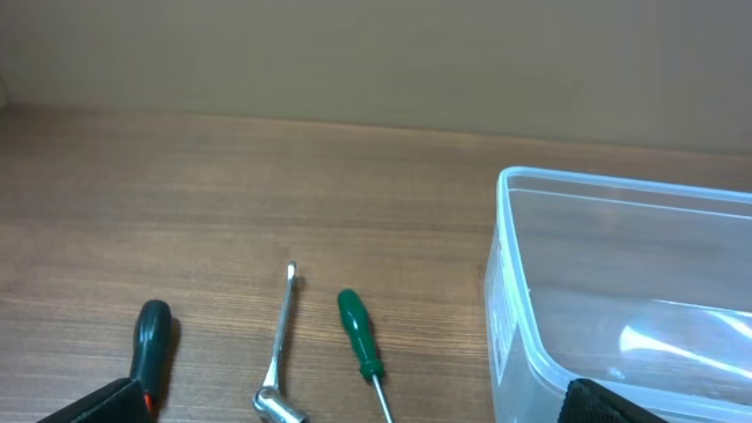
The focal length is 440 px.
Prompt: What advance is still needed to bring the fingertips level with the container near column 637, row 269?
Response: 22.2 cm

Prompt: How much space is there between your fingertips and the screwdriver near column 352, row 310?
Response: 21.6 cm

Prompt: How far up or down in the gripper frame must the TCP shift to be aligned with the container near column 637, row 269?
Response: Down: 9.3 cm

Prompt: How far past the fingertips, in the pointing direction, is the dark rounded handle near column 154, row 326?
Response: 15.8 cm

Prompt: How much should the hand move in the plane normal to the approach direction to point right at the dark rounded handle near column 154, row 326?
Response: Left: 13.0 cm, down: 9.9 cm

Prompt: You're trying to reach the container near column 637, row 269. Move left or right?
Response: Right

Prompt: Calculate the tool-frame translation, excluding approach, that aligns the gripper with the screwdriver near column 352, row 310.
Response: Left: 0.4 cm, down: 10.7 cm

